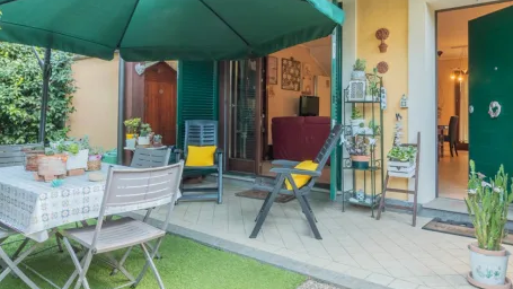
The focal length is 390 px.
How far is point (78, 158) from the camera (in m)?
2.637
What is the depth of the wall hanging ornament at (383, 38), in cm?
453.9
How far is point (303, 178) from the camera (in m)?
3.615
